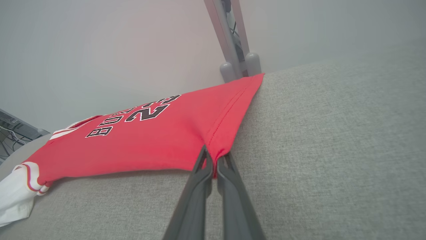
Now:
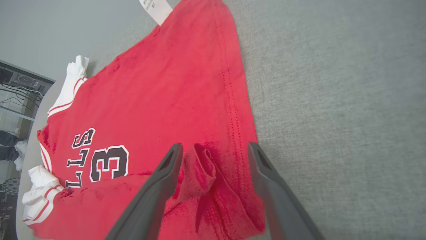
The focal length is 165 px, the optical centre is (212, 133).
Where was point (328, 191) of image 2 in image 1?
out of view
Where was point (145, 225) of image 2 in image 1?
on the gripper
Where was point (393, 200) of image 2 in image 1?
out of view
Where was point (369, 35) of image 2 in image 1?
out of view
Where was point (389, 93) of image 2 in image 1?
out of view
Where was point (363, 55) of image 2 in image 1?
out of view
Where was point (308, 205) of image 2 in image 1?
out of view
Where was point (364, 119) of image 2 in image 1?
out of view
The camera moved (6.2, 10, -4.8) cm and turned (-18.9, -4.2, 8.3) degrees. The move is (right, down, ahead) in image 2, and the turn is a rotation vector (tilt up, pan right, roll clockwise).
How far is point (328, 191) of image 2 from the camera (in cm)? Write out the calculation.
In image 1: out of view, so can't triangulate
Depth by eye ≈ 9.2 cm
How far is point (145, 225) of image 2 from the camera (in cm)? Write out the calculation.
In image 1: it moves with the camera, so can't triangulate
Depth by eye ≈ 6.0 cm
